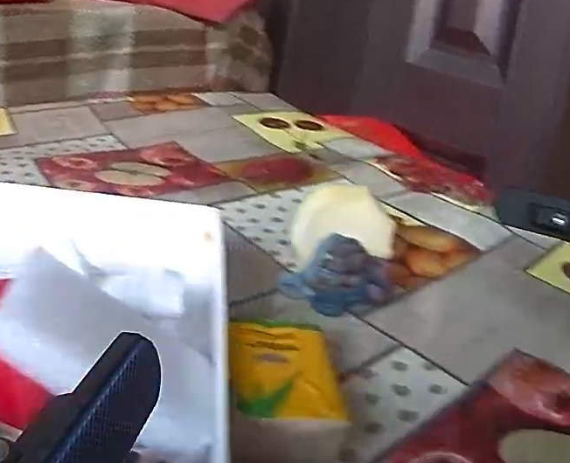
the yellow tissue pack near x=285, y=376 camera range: 22.7 cm
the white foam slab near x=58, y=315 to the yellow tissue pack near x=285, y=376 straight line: 9.9 cm
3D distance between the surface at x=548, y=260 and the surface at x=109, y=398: 41.4 cm
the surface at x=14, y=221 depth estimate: 32.6 cm
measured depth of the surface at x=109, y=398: 9.4 cm
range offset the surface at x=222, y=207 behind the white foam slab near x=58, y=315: 26.8 cm
